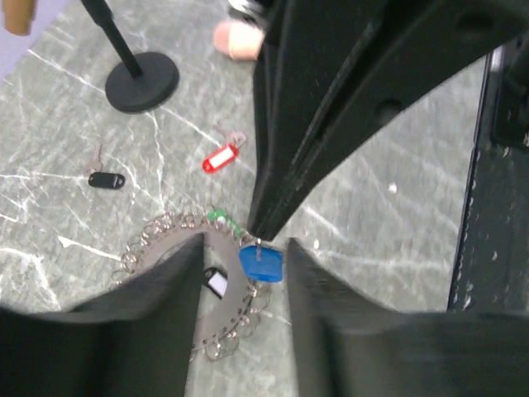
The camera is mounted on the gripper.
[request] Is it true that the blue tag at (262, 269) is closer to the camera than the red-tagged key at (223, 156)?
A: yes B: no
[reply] A: yes
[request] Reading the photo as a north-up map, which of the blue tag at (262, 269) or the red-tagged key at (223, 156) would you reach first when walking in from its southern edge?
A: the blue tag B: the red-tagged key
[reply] A: the blue tag
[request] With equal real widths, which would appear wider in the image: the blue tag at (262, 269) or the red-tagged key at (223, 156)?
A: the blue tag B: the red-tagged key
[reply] A: the blue tag
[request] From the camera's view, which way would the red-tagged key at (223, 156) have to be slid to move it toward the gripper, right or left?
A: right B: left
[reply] A: right
